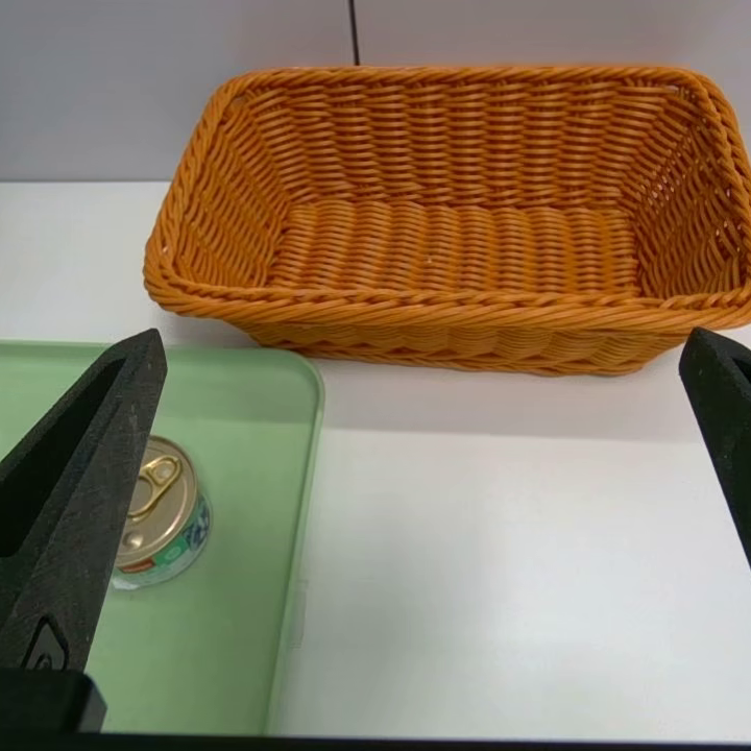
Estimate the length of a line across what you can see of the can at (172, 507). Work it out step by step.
Physical span ≈ 6.3 cm
Opposite edges: (152, 584), (187, 452)
Span in pixels = √((187 - 152)² + (584 - 452)²) = 137 px
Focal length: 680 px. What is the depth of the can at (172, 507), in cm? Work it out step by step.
Distance = focal length · physical span / span in pixels = 680 · 6.3 / 137 = 31.3 cm
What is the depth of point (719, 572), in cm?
30.5
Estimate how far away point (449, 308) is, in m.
0.294
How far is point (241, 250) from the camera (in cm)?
40.4
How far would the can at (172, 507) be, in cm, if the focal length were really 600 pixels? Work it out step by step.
Distance = focal length · physical span / span in pixels = 600 · 6.3 / 137 = 27.6 cm
